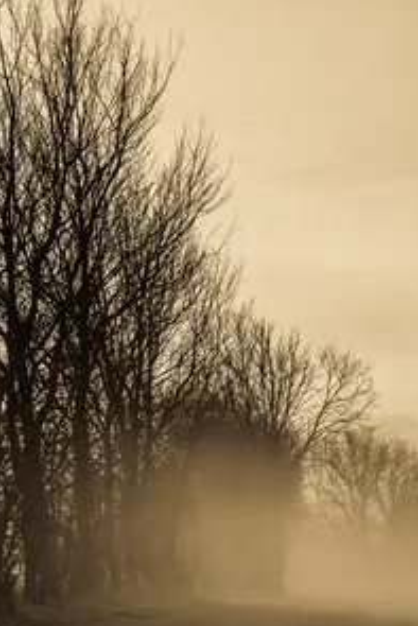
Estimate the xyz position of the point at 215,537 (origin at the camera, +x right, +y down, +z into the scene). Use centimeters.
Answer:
(43, 1568, 5702)

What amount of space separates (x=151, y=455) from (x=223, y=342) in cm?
962

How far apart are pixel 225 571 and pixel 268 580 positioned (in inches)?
121

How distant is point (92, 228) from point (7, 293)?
333 centimetres

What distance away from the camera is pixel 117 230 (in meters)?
27.3

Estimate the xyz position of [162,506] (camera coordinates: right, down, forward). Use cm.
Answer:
(-241, 992, 4198)

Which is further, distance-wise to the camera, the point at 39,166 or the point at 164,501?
the point at 164,501

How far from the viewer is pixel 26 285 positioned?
2487 cm

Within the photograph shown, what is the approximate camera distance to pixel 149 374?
35110mm

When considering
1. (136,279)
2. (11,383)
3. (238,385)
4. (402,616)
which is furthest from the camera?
(238,385)

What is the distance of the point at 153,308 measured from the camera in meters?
32.6

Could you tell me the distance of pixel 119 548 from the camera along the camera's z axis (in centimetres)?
3756

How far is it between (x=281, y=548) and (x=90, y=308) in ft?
115

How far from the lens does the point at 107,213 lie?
2566 centimetres

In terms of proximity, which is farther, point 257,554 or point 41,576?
point 257,554

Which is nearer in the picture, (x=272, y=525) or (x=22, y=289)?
(x=22, y=289)

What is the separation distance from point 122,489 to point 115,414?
3.41 m

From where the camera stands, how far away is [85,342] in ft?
84.4

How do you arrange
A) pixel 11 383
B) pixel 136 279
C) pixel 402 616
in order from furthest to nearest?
pixel 402 616
pixel 136 279
pixel 11 383

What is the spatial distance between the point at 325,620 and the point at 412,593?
4940cm

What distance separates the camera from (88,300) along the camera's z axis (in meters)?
25.8

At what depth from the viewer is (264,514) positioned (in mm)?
55151

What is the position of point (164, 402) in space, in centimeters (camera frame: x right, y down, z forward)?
(-202, 402, 3703)
